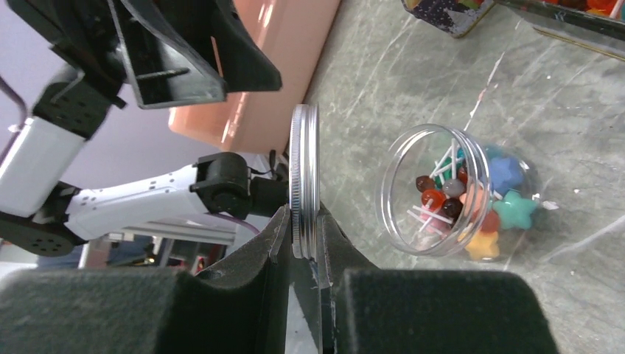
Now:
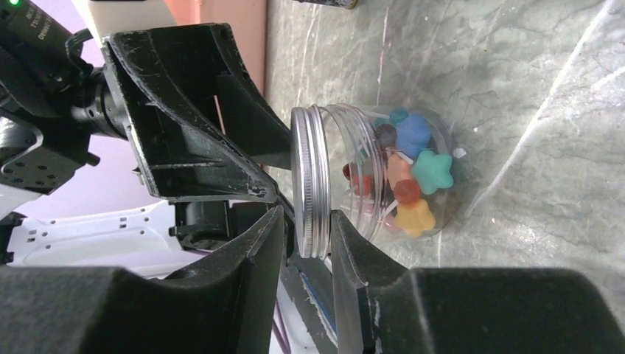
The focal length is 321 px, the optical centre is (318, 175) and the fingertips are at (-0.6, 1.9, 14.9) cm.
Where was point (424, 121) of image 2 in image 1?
[520, 166]
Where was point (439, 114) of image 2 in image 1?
[537, 166]
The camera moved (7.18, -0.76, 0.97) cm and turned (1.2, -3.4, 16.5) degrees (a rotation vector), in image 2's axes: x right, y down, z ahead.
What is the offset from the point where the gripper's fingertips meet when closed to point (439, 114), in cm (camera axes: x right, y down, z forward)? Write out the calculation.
In image 1: (537, 166)
Lens distortion: small
Without the rotation = (537, 166) rotated by (-1.2, 3.4, -16.5) degrees = (554, 105)
Parallax in x = 554 − 439 = 115 px
Pixels from centre = 554 − 318 = 236 px
Depth = (focal length × move right − pixels from centre × move ahead) / parallax = (321 × 7.18 − 236 × 0.97) / 115 = (2304.78 − 228.92) / 115 = 2075.86 / 115 = 18.1 cm
Right of the camera = (x − centre x) × depth / focal length = (439 − 318) × 18.1 / 321 = 6.8 cm
Down from the camera = (y − centre y) × depth / focal length = (114 − 175) × 18.1 / 321 = -3.4 cm
Offset = (right, down, depth) − fingertips = (6.8, -3.4, 18.1) − (-0.6, 1.9, 14.9) = (7.4, -5.3, 3.2) cm
Between the fingers? no
